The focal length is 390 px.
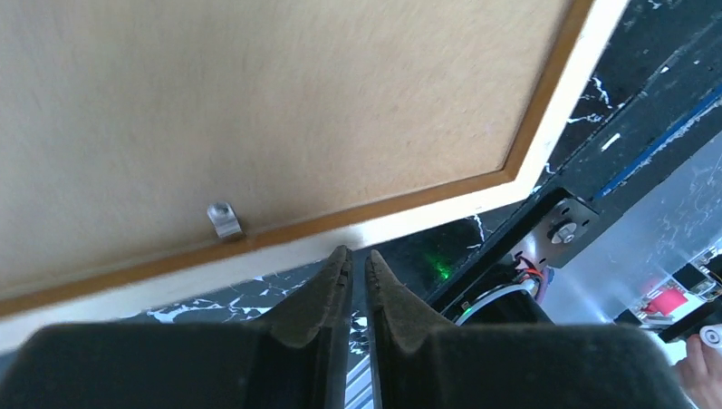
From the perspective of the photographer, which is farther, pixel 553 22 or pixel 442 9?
pixel 553 22

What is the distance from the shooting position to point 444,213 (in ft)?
0.601

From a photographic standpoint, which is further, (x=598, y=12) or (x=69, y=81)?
(x=598, y=12)

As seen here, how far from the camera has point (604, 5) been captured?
0.136 m

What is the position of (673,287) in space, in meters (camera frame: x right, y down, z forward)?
(0.480, 0.126, 0.590)

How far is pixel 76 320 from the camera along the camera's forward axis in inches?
5.16

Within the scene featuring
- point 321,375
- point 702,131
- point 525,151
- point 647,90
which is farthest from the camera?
point 702,131

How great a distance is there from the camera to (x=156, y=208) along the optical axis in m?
0.124

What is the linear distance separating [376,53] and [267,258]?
0.277ft

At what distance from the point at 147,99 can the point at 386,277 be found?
0.078 m

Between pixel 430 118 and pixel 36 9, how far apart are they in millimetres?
114

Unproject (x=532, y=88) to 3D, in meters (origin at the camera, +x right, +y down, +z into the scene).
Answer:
(0.070, -0.047, 0.158)

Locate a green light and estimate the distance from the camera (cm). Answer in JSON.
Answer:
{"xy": [439, 268], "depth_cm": 24.1}

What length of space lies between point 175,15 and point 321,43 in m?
0.037

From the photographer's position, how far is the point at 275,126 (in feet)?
0.399

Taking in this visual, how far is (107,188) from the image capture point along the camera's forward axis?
113 millimetres

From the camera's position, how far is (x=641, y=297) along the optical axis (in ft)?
1.888

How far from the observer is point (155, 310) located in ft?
0.524
